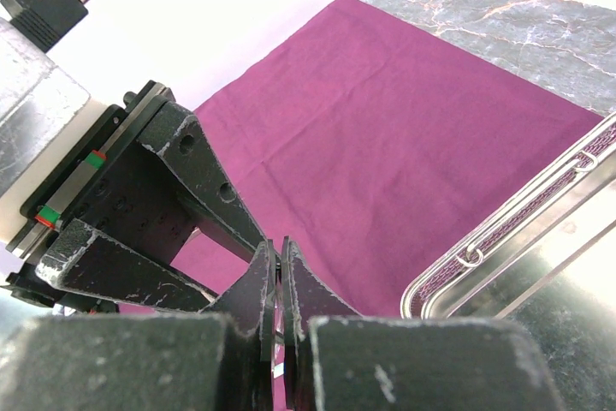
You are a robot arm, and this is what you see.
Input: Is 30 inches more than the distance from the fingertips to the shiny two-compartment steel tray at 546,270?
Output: Yes.
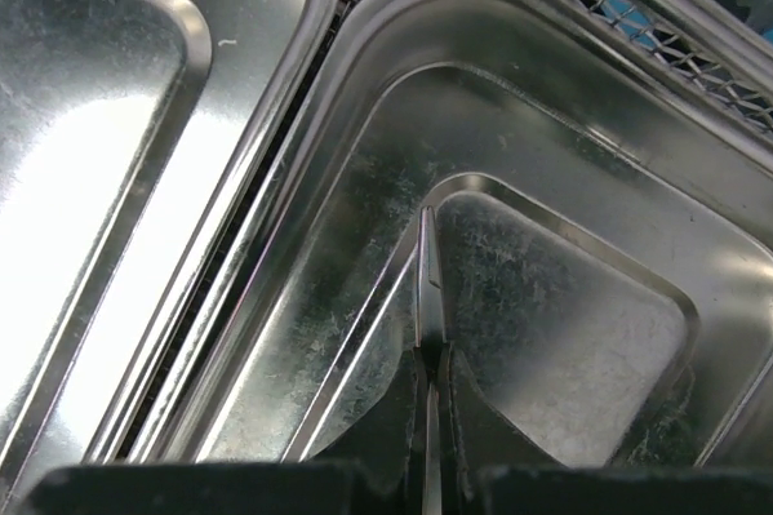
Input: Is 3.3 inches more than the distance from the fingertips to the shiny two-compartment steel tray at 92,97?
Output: No.
